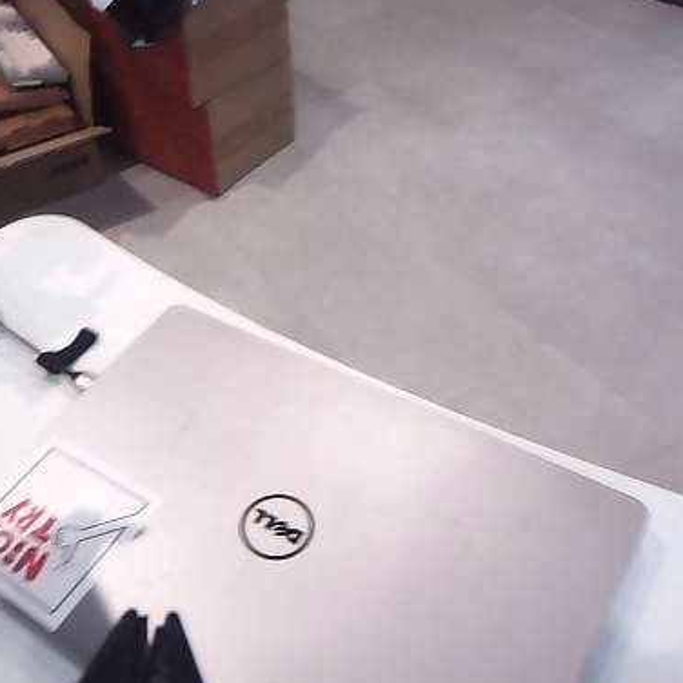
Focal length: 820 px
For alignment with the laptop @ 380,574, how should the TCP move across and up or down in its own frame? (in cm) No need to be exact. right: 8 cm, then down: 25 cm
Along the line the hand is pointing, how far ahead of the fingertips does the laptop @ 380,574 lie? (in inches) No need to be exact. 9 in
